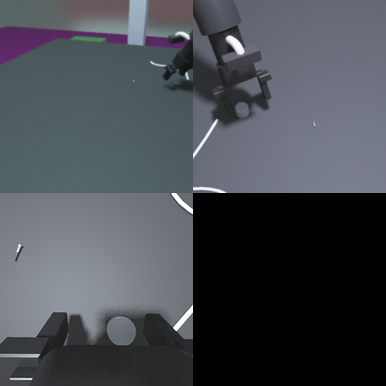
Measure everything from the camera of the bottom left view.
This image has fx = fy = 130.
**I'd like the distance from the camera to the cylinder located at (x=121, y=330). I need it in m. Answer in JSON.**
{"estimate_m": 0.123}

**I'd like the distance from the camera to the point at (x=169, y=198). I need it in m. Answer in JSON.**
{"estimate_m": 0.173}

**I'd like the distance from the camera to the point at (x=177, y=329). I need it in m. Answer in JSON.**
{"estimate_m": 0.138}

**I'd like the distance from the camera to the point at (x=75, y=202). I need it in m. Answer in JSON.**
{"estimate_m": 0.175}

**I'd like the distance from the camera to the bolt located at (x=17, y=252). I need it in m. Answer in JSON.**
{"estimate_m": 0.160}

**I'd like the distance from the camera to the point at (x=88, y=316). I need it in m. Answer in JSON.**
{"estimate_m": 0.147}

